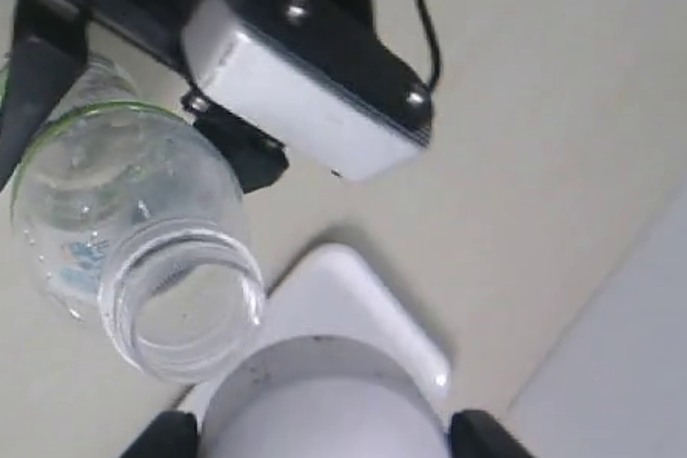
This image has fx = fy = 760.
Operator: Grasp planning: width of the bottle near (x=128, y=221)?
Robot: Probably around 0.065m.
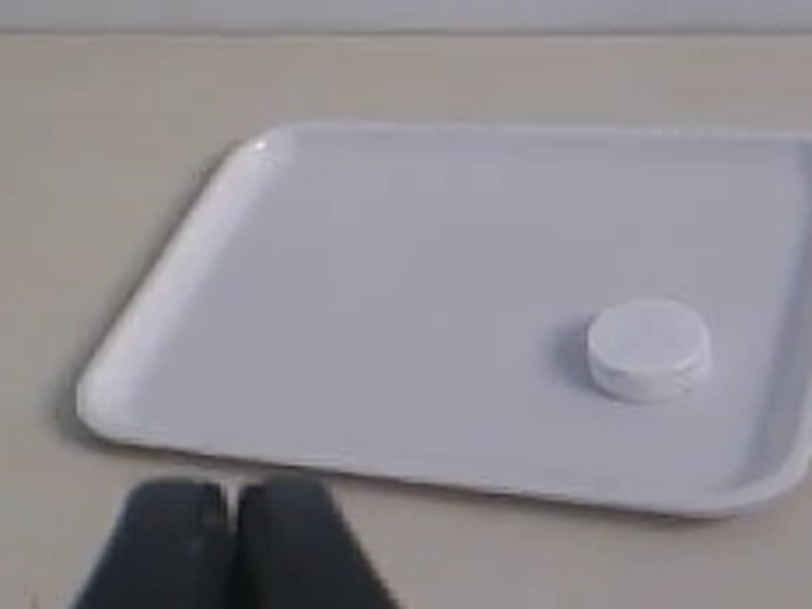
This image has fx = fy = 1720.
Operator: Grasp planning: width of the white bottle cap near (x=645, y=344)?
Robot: Probably around 0.039m.
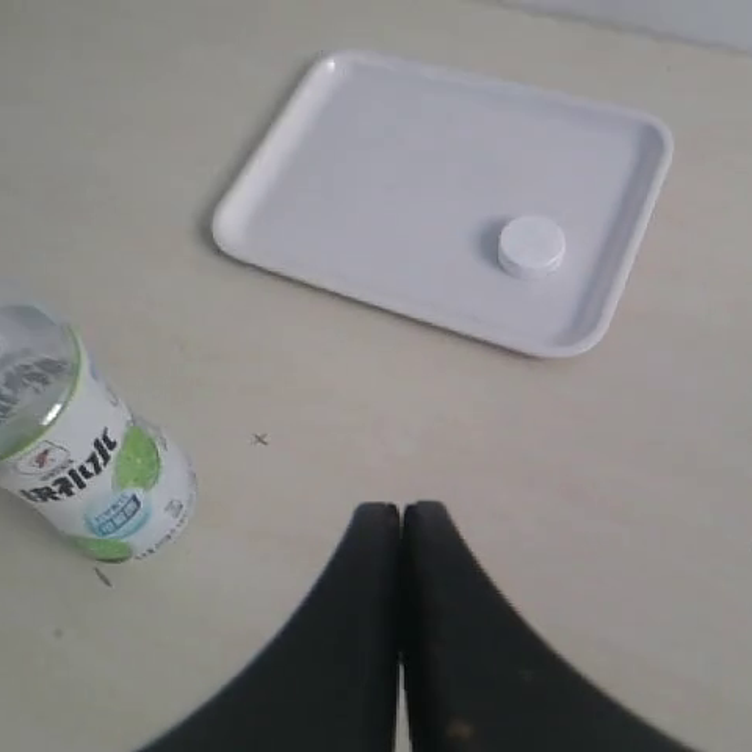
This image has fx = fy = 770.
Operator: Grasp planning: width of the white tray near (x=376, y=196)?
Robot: Probably around 0.257m.
